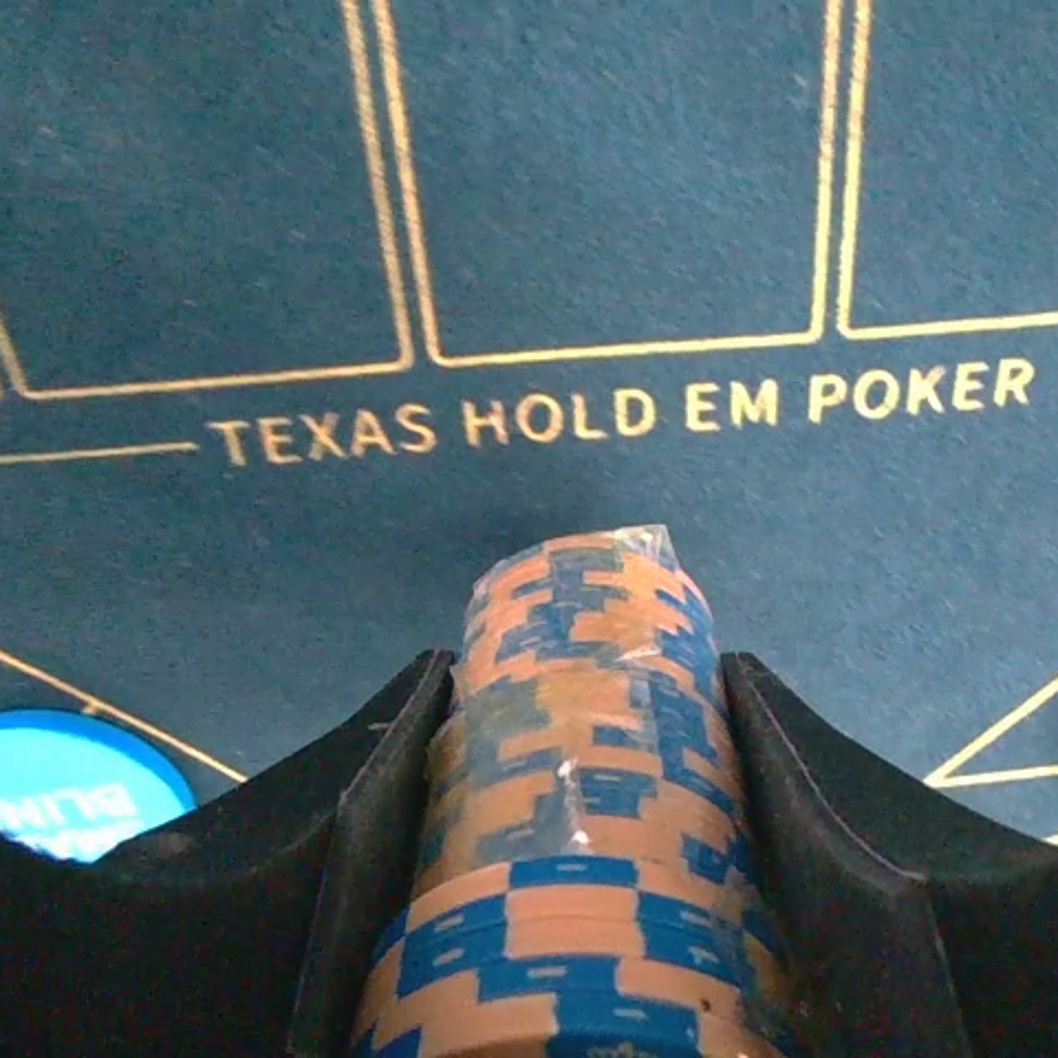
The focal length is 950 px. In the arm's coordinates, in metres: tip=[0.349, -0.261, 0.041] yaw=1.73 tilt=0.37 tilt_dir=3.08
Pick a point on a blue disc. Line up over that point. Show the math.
Blue disc: at (45, 772)
Going straight down, the gripper lands at: (587, 582)
Gap right in the image ≈ -0.103 m
Gap up in the image ≈ -0.034 m
Image right, in the arm's axes = (cos(yaw), sin(yaw)) = (cos(1.73), sin(1.73)) = (-0.159, 0.987)
Image up, in the arm's axes = (-sin(yaw), cos(yaw)) = (-0.987, -0.159)
Move = gap right * image right + gap up * image up = -0.103 * (-0.159, 0.987) + (-0.034) * (-0.987, -0.159) = (0.050, -0.096) m
New position = tip + move = (0.349, -0.261) + (0.050, -0.096) = (0.399, -0.357) m
Distance to move = sqrt(0.050^2 + (-0.096)^2) = 0.108 m
Lined up to begin with (within 0.02 m)? 0.108 >= 0.02, so no
